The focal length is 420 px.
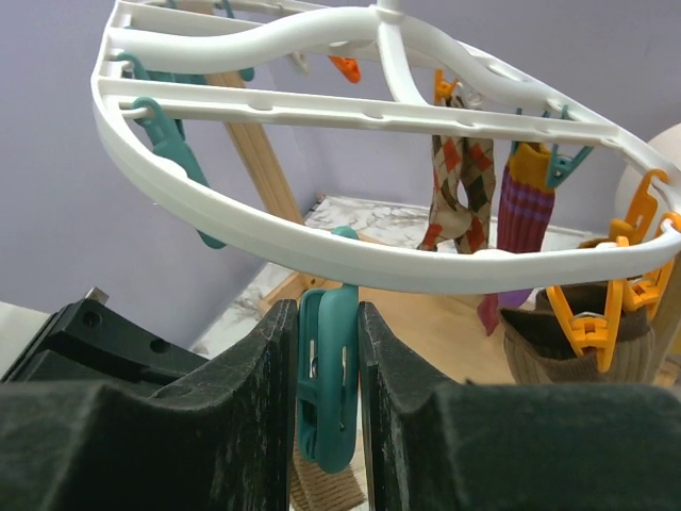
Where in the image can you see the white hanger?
(319, 250)

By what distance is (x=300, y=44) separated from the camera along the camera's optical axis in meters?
0.255

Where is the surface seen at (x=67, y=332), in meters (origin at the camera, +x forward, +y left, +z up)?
(0.176, 0.118, -0.032)

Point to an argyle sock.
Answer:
(479, 185)

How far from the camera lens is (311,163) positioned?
3.334 feet

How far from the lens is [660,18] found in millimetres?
495

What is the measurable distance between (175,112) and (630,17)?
0.585 meters

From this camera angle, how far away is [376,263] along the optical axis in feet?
0.429

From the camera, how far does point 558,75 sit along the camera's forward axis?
0.590 metres

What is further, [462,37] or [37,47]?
[462,37]

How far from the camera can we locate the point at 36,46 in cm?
53.1

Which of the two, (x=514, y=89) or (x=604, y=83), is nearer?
(x=514, y=89)

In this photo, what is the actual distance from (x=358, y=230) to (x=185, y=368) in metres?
0.733

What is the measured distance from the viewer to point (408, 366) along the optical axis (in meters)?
0.086

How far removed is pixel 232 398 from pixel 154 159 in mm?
108

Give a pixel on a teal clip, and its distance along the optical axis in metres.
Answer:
(328, 404), 0.129 metres

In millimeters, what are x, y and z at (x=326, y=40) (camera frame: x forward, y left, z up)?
(260, 11, 136)

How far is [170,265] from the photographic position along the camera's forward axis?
76.2cm

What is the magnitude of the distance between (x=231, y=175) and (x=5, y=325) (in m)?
0.691

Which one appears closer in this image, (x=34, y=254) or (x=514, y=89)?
(x=514, y=89)
